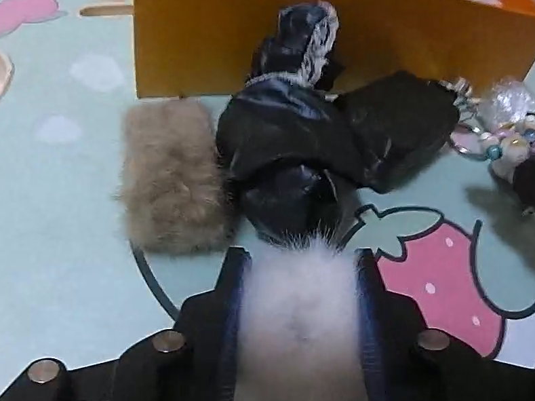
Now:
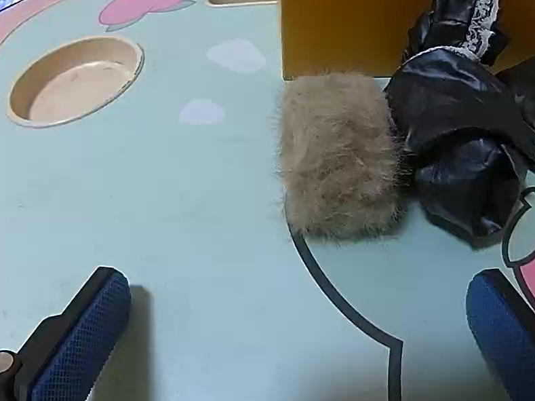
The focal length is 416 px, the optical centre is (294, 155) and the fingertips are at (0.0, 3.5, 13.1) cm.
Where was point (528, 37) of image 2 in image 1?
[381, 58]
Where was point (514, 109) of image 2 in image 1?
[344, 134]
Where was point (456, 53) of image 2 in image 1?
[288, 80]
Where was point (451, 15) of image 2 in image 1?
[289, 43]
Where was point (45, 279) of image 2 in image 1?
out of view
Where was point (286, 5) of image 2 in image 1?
[139, 29]
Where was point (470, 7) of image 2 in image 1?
[307, 36]
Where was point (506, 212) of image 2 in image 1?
[331, 231]
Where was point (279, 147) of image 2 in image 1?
[117, 171]
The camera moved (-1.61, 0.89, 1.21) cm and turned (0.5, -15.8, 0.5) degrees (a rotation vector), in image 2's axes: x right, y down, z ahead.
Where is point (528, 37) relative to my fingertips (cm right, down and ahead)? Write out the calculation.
Match in image 1: (381, 58)
Lens distortion: too large to triangulate
Depth ≈ 17.1 cm
Right of the camera ≈ 11.2 cm
Down from the camera ≈ -5.6 cm
From the fingertips = (right, down, depth) - fingertips = (11.2, -5.6, 17.1) - (0.0, 3.5, 13.1) = (11.2, -9.1, 4.0) cm
Between the fingers? no
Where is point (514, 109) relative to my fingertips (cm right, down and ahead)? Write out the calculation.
Match in image 1: (344, 134)
Lens distortion: too large to triangulate
Depth ≈ 11.7 cm
Right of the camera ≈ 6.9 cm
Down from the camera ≈ -1.4 cm
From the fingertips = (right, down, depth) - fingertips = (6.9, -1.4, 11.7) - (0.0, 3.5, 13.1) = (6.9, -4.9, -1.4) cm
Between the fingers? no
